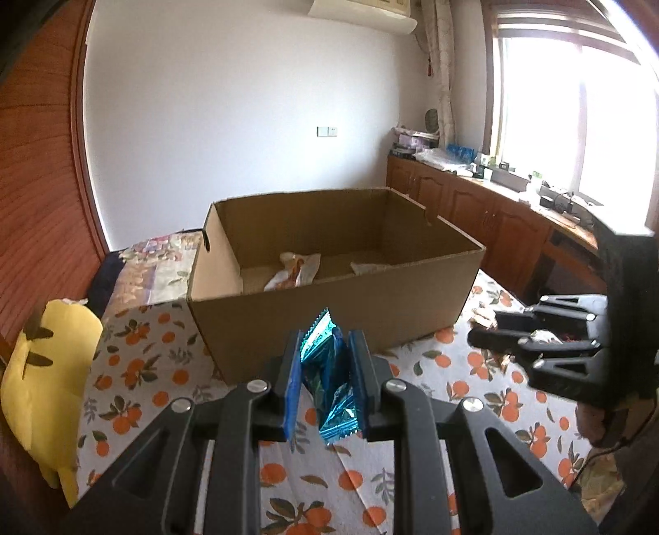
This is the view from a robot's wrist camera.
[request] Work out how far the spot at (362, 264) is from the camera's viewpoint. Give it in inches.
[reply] About 16.1 inches.
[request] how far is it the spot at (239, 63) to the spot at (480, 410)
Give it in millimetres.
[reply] About 2035 millimetres.
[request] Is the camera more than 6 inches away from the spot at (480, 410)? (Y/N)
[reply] N.
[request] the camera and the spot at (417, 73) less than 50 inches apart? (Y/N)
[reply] N.
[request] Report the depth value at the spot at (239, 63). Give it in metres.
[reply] About 1.244 metres.
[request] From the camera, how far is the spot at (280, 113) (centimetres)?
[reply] About 157.3 centimetres.
